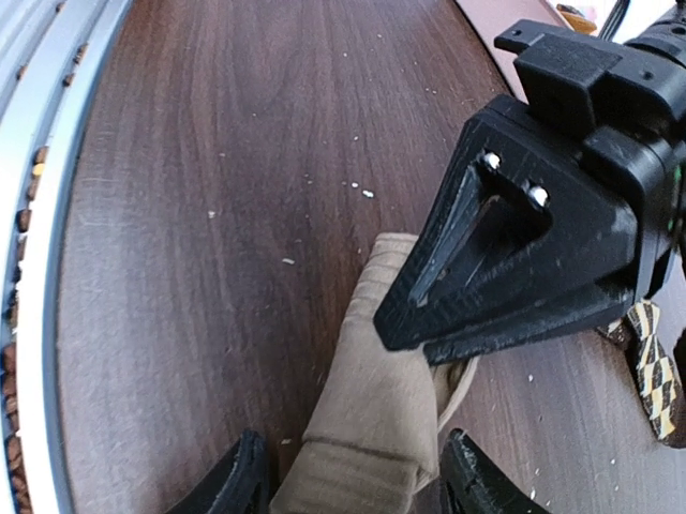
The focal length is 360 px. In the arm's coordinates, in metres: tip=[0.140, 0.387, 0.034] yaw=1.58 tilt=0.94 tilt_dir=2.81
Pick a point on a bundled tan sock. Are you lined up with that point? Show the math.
Bundled tan sock: pixel (368, 455)
Spot straight below the gripper: (354, 449)
Error right in the image ≈ 0.004 m
Error up in the image ≈ -0.002 m
Image right, in the arm's axes = (cos(yaw), sin(yaw)) = (cos(1.58), sin(1.58)) = (-0.009, 1.000)
Image up, in the arm's axes = (-sin(yaw), cos(yaw)) = (-1.000, -0.009)
Move = error right × image right + error up × image up = 0.004 × (-0.009, 1.000) + (-0.002) × (-1.000, -0.009) = (0.002, 0.004) m
Target = tip + move = (0.140, 0.387) + (0.002, 0.004) = (0.142, 0.391) m
Distance to move = √(0.002² + 0.004²) = 0.004 m
Lined up (within 0.02 m)? 0.004 < 0.02, so yes
